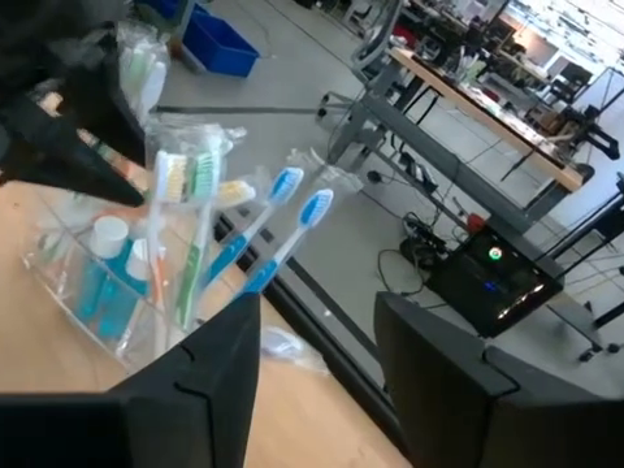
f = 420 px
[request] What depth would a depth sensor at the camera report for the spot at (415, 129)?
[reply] 254 centimeters
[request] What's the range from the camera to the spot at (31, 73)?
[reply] 20 centimeters
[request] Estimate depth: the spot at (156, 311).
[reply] 28 centimeters
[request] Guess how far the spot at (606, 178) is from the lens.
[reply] 303 centimeters
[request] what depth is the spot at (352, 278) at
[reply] 207 centimeters
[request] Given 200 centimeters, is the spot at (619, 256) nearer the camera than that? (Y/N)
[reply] N
